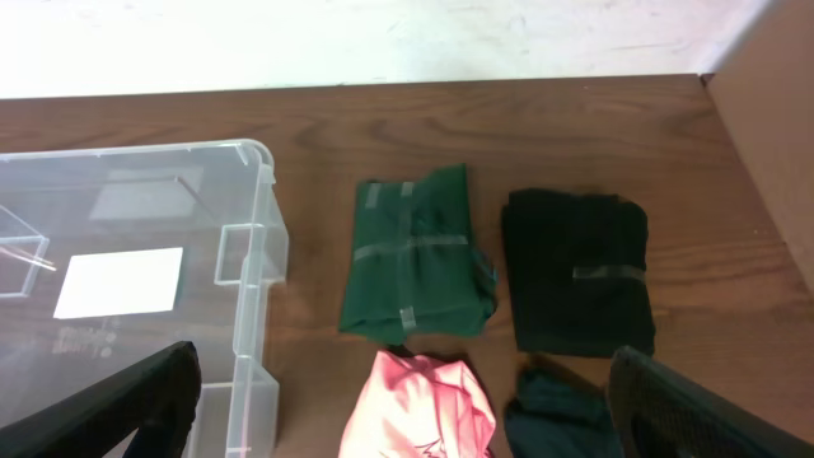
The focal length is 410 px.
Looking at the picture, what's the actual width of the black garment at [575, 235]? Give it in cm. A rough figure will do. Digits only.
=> 13
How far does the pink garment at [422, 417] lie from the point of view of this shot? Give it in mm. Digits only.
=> 343
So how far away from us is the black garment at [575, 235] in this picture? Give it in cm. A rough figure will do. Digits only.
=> 42
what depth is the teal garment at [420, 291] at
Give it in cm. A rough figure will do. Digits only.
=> 40
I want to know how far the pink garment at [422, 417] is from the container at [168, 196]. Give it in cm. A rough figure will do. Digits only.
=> 33
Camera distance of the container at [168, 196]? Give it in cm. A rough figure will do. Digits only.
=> 42
